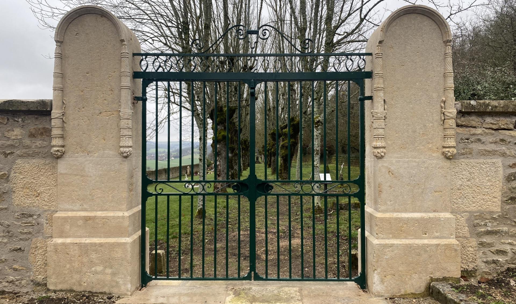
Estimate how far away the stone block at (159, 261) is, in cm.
444.5
